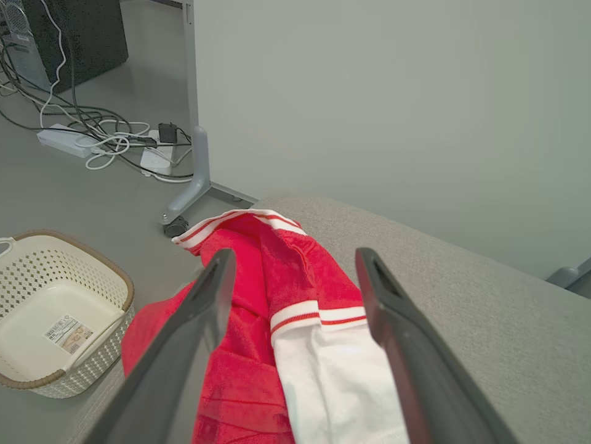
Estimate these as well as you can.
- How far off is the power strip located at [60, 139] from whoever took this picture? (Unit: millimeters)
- 1068 mm
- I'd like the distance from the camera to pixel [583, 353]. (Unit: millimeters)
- 329 mm
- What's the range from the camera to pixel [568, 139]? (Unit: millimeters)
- 515 mm
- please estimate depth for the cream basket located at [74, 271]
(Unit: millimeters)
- 677 mm
